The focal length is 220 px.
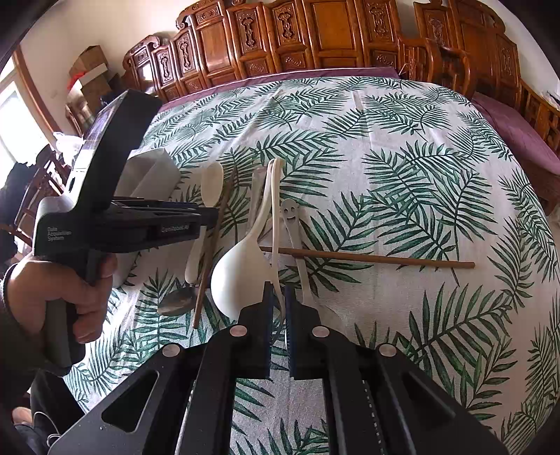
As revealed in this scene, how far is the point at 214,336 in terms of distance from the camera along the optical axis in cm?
7.5

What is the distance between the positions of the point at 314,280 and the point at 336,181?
11.4cm

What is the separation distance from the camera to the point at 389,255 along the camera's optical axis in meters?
0.16

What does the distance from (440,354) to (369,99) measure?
41.4cm

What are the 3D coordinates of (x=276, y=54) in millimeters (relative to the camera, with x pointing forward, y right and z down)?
(856, -12, -983)

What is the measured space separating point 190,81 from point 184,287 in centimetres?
150.3

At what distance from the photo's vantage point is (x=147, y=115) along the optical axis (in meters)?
0.10

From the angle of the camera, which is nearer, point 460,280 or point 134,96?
point 134,96

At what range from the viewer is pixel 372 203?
19.5 cm

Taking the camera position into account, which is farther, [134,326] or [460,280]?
[134,326]

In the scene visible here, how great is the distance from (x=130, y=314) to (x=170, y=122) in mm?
546

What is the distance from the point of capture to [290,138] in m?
0.29

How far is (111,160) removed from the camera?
0.09 meters

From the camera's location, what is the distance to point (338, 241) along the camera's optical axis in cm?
18.2

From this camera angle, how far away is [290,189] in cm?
22.9

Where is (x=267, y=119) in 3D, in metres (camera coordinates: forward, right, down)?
(0.342, -0.020, -0.206)

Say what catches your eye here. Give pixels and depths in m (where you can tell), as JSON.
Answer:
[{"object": "smiley-face utensil", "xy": [291, 214], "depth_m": 0.208}, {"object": "white utensil", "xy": [275, 224]}, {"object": "white ladle", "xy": [242, 273]}]

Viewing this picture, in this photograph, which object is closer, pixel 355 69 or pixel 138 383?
pixel 138 383
